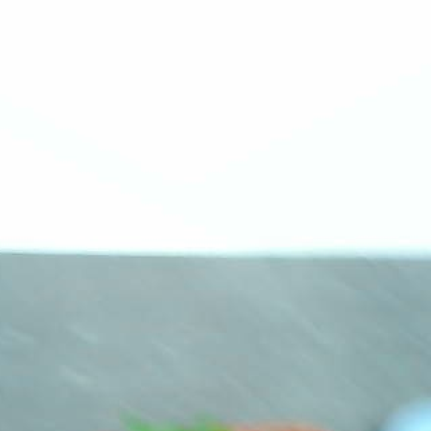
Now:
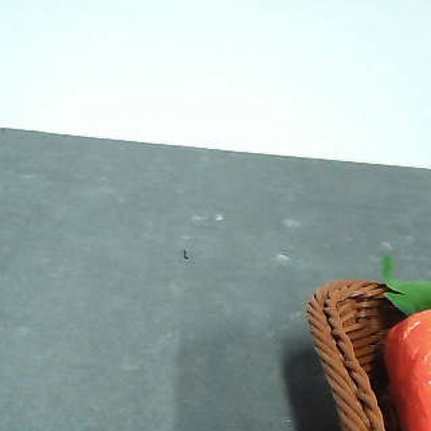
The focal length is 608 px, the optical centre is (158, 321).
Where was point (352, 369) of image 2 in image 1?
out of view
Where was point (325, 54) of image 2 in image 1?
[88, 153]
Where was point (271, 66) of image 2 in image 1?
[41, 165]
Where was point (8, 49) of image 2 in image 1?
out of view
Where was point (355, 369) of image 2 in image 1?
out of view
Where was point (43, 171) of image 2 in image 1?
out of view
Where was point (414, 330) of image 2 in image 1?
out of view
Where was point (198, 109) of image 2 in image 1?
out of view
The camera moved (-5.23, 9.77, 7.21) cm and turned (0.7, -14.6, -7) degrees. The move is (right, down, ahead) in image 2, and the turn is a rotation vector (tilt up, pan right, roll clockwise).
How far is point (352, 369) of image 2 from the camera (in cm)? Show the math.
Match in image 1: out of view, so can't triangulate
Depth ≈ 25.8 cm
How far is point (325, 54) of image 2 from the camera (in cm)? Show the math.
Match in image 1: (88, 153)
Lens distortion: small
Corrected for the turn = (88, 153) rotated by (-0.7, 14.6, 7) degrees = (264, 162)
Shift in y = 162 − 54 = 108 px
Pixels from centre = 162 − 321 = -159 px
Depth = (focal length × move down − pixels from centre × move ahead) ÷ shift = (608 × 9.77 − (-159) × 7.21) ÷ 108 = (5940.16 − (-1146.39)) ÷ 108 = 7086.55 ÷ 108 = 65.6 cm
